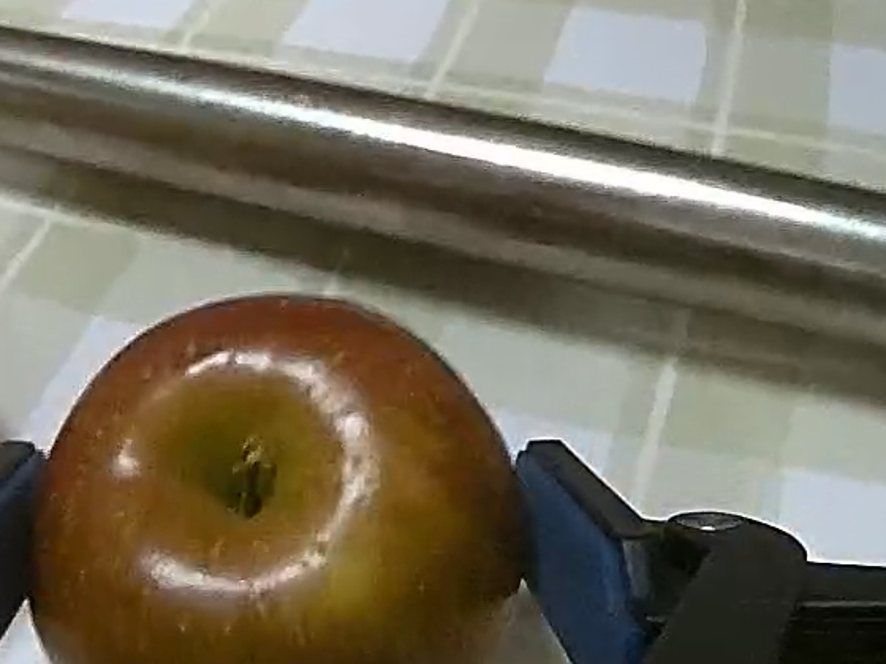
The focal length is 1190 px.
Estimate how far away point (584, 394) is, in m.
0.20
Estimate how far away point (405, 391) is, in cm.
12.2
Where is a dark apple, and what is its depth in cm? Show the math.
Location: (269, 531)
Endpoints: (34, 552), (518, 508)
Span in pixels = √((518 − 34)² + (552 − 508)²) = 486 px
Physical span ≈ 5.0 cm
Depth = focal length × physical span ÷ span in pixels = 1190 × 5.0 ÷ 486 = 12.2 cm
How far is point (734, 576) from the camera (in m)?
0.09
